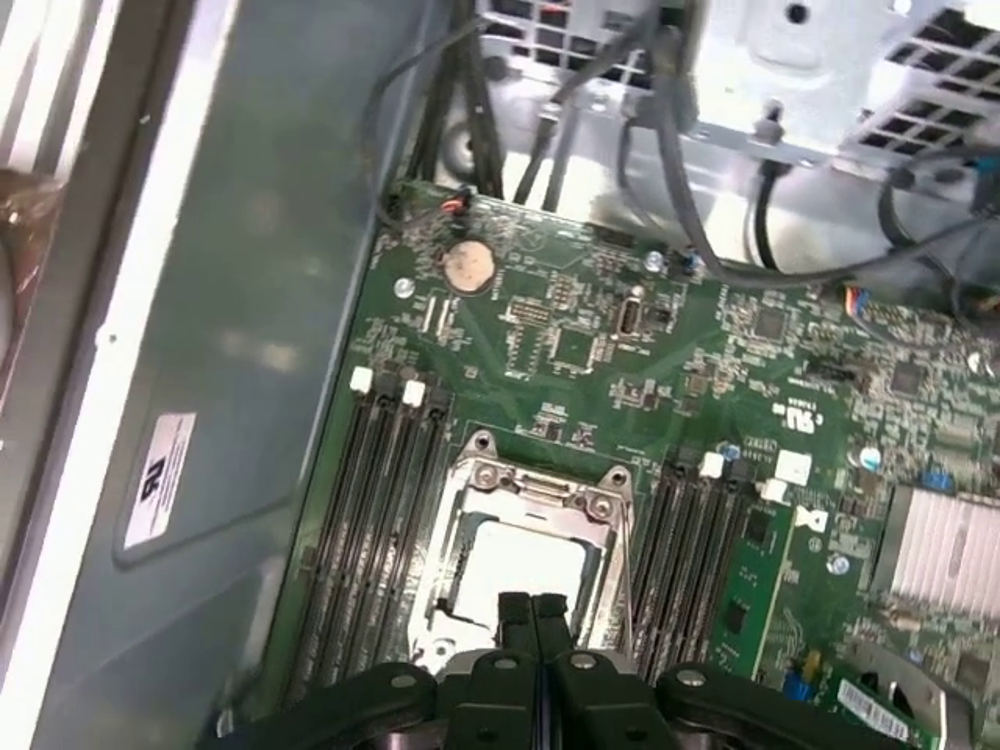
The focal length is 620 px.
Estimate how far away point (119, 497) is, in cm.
12.5
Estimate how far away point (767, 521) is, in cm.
22.3
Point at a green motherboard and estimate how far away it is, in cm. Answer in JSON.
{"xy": [599, 355], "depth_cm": 24.8}
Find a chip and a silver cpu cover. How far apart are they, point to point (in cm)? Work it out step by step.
Chip: pixel (769, 327), depth ≈ 24.7 cm
Silver cpu cover: pixel (516, 527), depth ≈ 23.8 cm
Offset in the image plane ≈ 12.8 cm
Depth offset = 24.7 − 23.8 = 0.9 cm
Straight-line distance = √(offset in the image plane² + depth offset²) = √(12.8² + 0.9²) = 12.8 cm
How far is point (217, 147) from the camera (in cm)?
12.2
